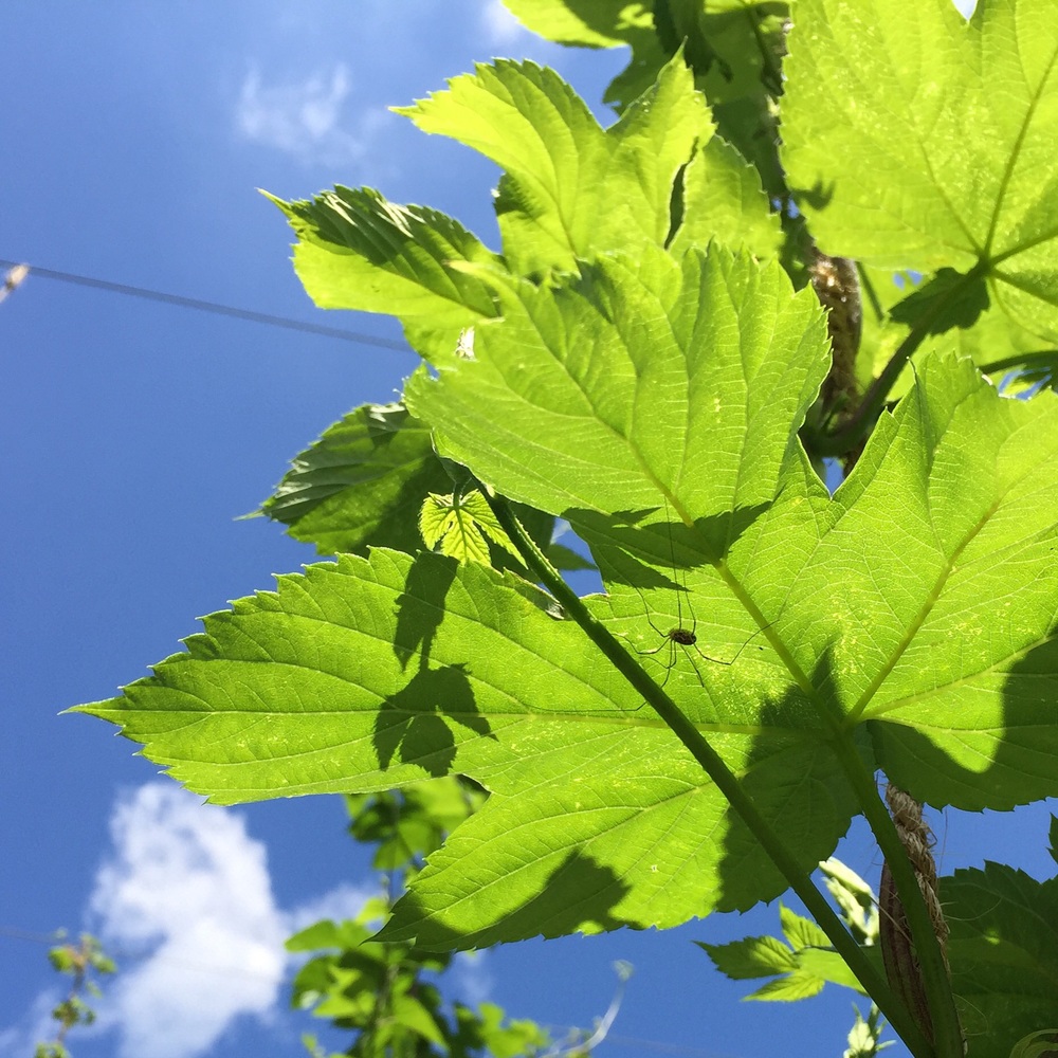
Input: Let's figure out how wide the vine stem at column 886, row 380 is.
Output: 0.3 cm
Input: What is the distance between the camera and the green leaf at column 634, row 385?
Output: 19.1 cm
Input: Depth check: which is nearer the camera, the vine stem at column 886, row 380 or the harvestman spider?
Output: the harvestman spider
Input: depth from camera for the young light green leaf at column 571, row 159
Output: 28.8 cm
